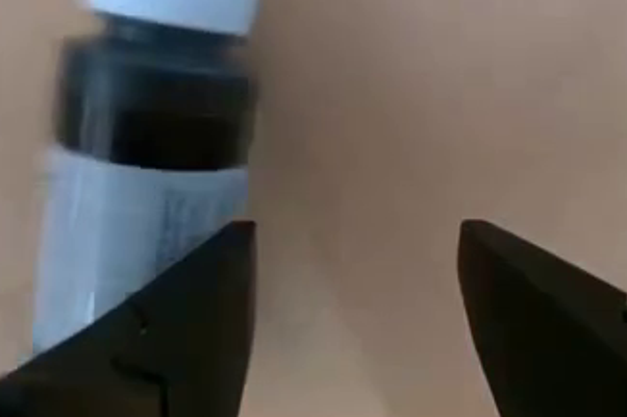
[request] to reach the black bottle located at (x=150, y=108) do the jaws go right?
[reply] no
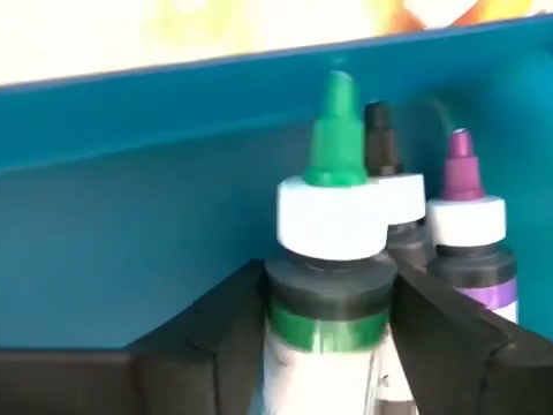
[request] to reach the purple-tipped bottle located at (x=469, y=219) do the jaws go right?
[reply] yes
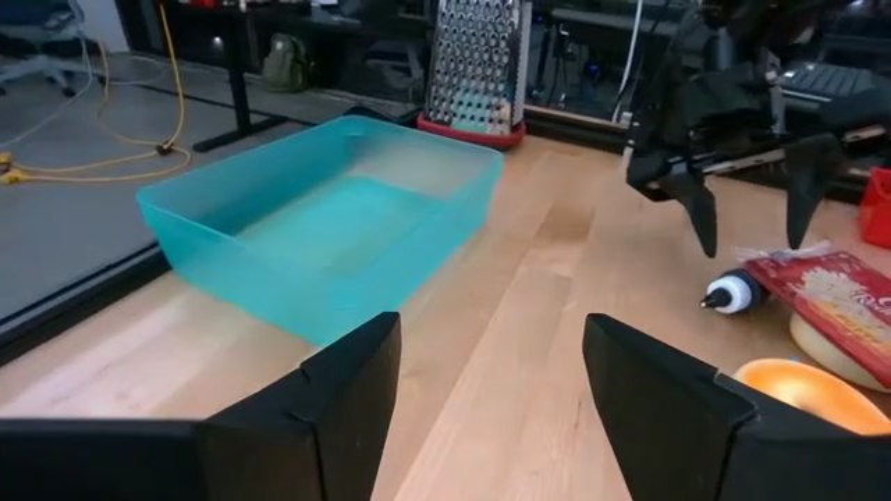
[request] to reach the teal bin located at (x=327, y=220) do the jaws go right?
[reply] no
